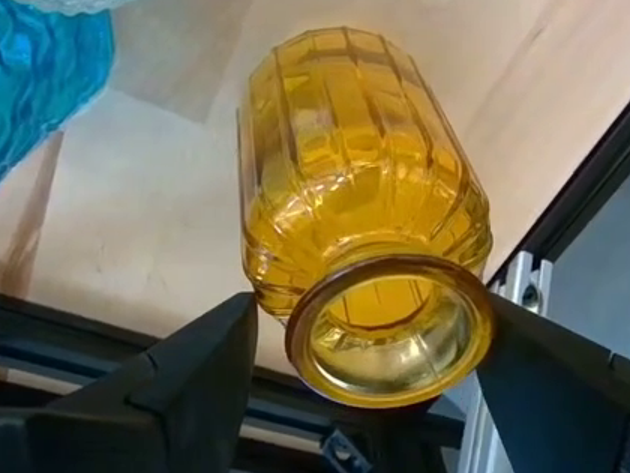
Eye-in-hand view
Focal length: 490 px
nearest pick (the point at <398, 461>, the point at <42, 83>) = the point at <42, 83>
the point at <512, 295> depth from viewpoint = 21.1 cm
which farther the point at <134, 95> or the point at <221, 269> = the point at <221, 269>
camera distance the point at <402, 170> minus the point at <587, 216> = -10.7 cm
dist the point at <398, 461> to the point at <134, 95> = 19.7 cm
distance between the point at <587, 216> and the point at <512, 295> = 4.6 cm
